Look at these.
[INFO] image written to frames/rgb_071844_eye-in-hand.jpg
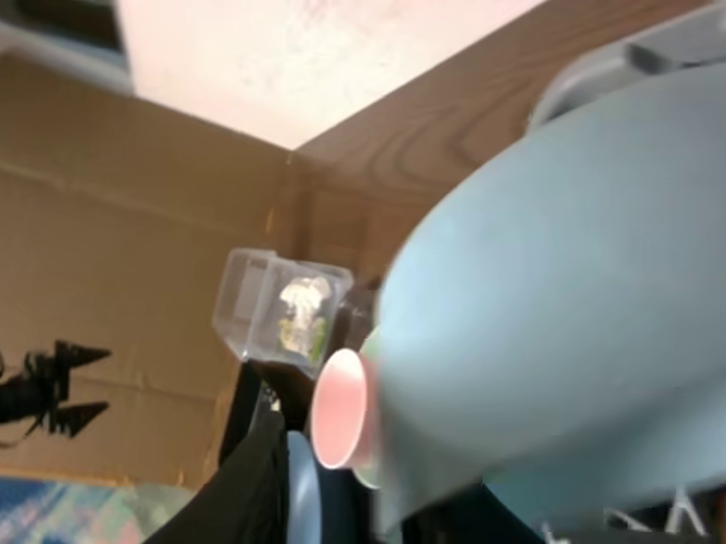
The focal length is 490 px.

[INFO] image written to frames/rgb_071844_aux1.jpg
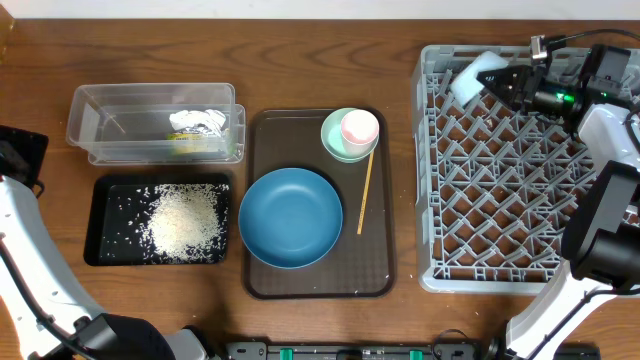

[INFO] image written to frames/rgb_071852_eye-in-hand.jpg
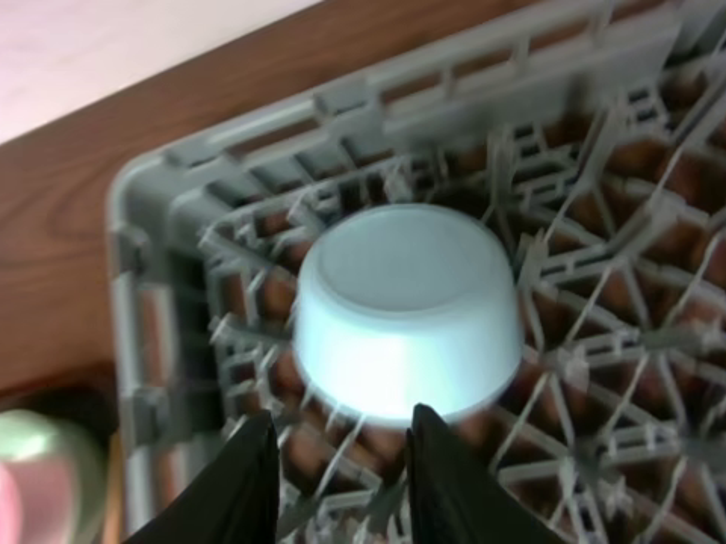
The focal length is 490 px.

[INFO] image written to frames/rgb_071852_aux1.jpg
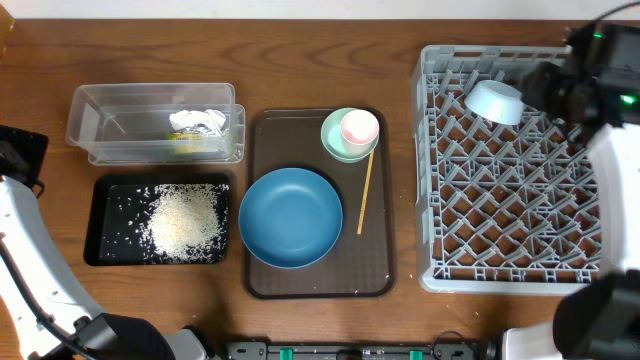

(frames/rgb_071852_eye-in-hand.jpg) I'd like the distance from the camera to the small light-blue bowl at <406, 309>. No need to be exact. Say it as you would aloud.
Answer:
Two hundred five millimetres.
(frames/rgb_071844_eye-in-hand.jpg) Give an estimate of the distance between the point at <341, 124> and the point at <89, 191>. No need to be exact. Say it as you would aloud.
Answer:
Five hundred fifty-four millimetres.
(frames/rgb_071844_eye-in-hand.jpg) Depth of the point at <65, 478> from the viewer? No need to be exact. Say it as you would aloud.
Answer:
One thousand twelve millimetres.
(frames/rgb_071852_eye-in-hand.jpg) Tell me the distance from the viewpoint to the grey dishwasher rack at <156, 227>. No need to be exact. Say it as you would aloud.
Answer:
Three hundred three millimetres.
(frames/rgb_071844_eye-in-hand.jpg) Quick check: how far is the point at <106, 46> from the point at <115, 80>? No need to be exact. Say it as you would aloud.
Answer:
Seventy-four millimetres.
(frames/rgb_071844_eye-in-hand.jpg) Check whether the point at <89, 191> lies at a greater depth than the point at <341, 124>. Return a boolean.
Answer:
True
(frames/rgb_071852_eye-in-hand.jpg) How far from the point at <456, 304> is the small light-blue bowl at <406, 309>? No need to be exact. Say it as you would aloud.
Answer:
Twenty-one millimetres.
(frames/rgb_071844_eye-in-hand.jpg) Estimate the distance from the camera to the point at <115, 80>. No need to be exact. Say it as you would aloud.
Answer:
Nine hundred seventy-eight millimetres.
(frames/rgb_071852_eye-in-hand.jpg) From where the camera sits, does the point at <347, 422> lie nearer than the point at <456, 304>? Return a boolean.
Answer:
False
